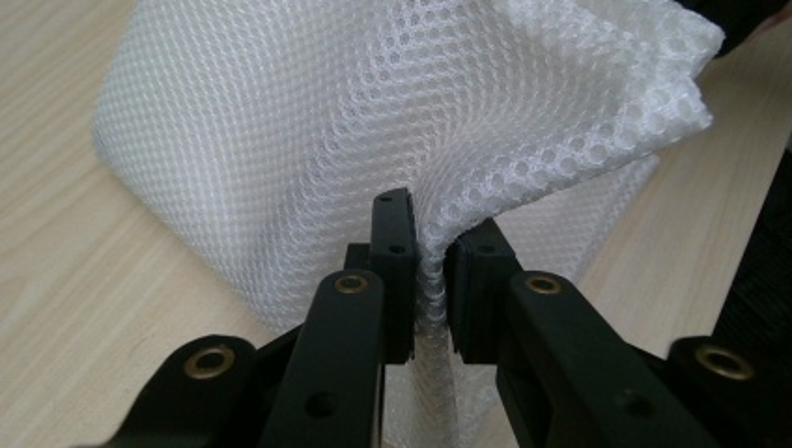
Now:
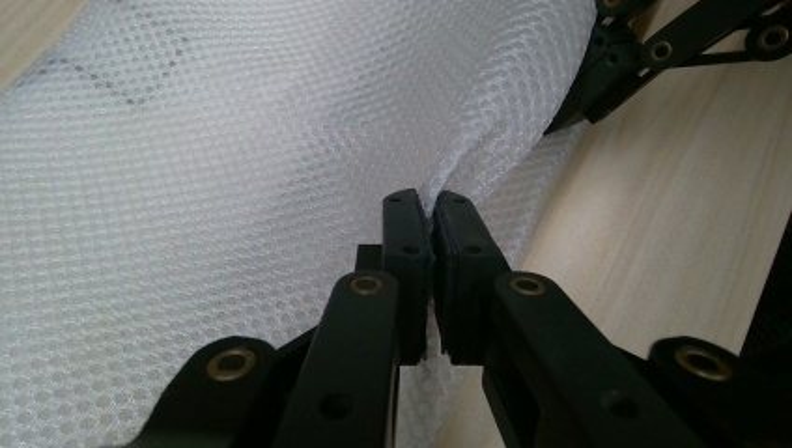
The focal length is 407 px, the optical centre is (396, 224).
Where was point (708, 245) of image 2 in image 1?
[657, 303]
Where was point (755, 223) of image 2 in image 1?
[700, 286]
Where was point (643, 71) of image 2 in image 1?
moved
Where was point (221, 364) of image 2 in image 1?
on the gripper
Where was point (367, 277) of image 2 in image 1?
on the gripper
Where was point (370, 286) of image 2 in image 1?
on the gripper
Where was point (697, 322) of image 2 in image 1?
hidden
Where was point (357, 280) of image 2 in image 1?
on the gripper
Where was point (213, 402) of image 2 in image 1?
on the gripper
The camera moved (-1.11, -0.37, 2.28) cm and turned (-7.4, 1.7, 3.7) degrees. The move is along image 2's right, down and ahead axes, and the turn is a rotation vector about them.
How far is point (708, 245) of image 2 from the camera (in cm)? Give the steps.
Match in image 1: (657, 303)
Lens distortion: small
With the camera's turn undone = (657, 303) rotated by (7.4, -1.7, -3.7) degrees = (640, 233)
Shift in x = 640 - 708 = -68 px
Pixels from centre = 640 - 396 = 244 px
Depth = (focal length * move right - pixels from centre * move ahead) / shift = (407 * (-1.11) - 244 * 2.28) / (-68) = (-451.77 - 556.32) / (-68) = -1008.09 / (-68) = 14.8 cm
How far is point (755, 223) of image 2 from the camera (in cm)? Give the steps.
Match in image 1: (700, 286)
Lens distortion: small
With the camera's turn undone = (700, 286) rotated by (7.4, -1.7, -3.7) degrees = (681, 214)
Shift in x = 681 - 755 = -74 px
Pixels from centre = 681 - 396 = 285 px
Depth = (focal length * move right - pixels from centre * move ahead) / shift = (407 * (-1.11) - 285 * 2.28) / (-74) = (-451.77 - 649.8) / (-74) = -1101.57 / (-74) = 14.9 cm
